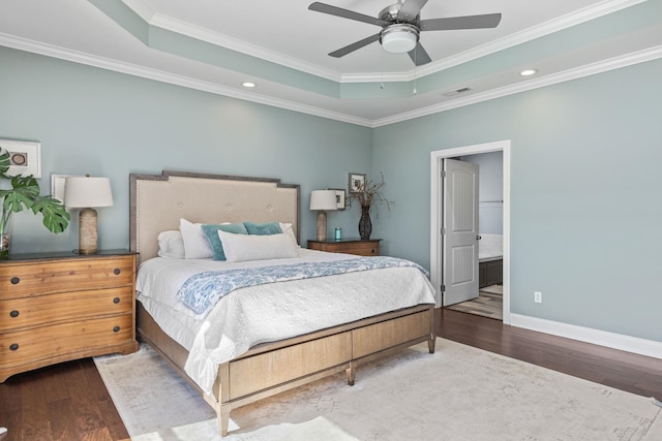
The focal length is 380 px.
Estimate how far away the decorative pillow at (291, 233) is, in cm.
447.3
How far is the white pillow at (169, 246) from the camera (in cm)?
368.9
